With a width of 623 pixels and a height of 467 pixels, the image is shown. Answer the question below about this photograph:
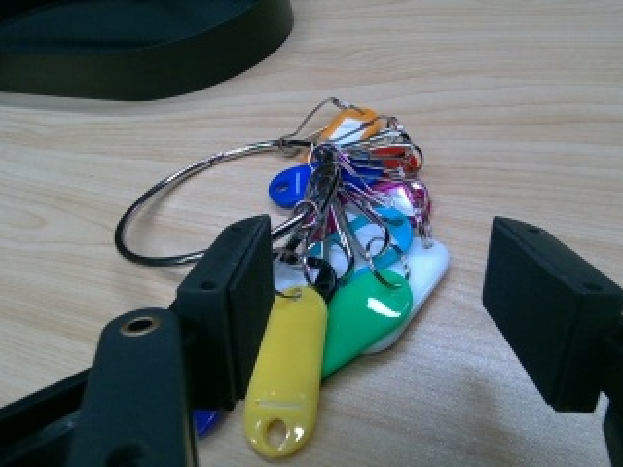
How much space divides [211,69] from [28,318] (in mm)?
156

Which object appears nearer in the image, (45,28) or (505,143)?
(505,143)

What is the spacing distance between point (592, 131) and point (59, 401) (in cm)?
19.8

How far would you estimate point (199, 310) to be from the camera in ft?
0.234

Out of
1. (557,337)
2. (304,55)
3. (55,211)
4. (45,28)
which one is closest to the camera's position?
(557,337)

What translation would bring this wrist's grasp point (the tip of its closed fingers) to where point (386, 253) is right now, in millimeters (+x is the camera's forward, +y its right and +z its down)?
(27, 7, 0)

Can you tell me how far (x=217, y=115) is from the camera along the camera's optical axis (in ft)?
0.754

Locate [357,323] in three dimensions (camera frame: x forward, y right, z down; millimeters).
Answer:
(122, 13, 26)

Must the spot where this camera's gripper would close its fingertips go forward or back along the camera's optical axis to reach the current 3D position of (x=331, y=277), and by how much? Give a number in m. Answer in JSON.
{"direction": "forward", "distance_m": 0.023}

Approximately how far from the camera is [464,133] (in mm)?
182

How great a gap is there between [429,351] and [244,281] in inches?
2.78

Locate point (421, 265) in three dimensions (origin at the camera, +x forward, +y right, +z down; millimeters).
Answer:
(134, 36, 10)

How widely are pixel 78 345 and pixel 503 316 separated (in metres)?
0.137

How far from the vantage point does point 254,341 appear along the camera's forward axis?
84 mm

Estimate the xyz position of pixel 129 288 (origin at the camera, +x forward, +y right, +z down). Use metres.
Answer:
(0.163, -0.067, 0.021)

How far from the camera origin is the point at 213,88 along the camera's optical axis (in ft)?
0.818

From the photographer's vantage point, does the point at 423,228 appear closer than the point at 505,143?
Yes

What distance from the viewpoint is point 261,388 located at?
0.117 metres

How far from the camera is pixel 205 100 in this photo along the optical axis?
0.243m

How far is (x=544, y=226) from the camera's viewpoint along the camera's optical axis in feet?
0.468

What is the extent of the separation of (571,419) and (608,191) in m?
0.088

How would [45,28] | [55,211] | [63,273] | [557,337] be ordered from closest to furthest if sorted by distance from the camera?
[557,337] → [63,273] → [55,211] → [45,28]

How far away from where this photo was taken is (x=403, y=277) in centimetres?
13.1

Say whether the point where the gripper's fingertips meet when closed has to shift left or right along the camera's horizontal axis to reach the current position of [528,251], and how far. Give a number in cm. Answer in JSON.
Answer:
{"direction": "right", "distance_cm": 2.5}

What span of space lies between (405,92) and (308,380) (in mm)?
155

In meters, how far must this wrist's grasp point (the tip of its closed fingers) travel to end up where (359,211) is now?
0.039

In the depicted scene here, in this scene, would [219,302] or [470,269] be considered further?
[470,269]
